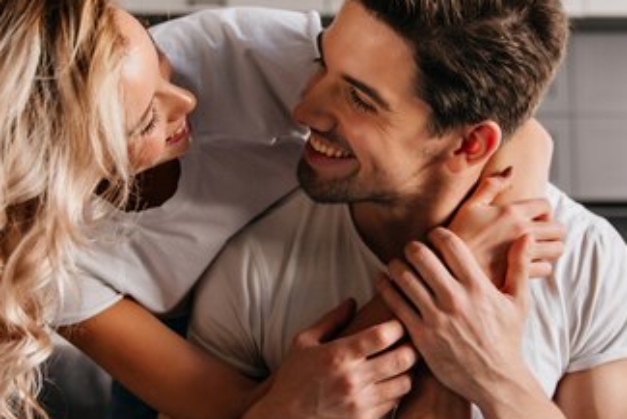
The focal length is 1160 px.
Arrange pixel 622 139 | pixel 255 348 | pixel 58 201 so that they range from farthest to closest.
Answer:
pixel 622 139 > pixel 255 348 > pixel 58 201

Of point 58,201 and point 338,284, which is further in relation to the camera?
point 338,284

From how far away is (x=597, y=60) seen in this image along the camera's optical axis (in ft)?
15.1

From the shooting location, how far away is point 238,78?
153 cm

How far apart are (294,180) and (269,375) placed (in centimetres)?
25

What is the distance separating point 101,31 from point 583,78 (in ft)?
11.7

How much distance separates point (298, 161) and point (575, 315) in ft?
1.33

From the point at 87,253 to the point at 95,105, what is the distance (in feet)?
0.72

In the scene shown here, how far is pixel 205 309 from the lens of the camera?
1.41m

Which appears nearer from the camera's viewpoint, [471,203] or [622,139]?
[471,203]

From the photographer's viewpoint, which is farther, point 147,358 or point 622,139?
point 622,139

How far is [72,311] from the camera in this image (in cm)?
133

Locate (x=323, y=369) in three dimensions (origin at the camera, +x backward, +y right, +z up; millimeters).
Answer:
(-1230, 10, -170)

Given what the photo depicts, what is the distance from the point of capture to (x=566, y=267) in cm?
137

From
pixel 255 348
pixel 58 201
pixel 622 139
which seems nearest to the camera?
pixel 58 201

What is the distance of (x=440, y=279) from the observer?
1.26 metres

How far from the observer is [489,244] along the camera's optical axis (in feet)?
4.34

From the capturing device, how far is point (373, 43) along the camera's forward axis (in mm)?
1351

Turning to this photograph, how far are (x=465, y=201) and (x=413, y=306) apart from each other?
18 centimetres

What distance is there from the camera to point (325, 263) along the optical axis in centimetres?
144

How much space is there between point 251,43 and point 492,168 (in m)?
0.36

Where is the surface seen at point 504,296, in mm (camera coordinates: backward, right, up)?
(-1280, 210, -96)

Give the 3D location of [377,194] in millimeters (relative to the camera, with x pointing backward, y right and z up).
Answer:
(-1361, 74, 18)
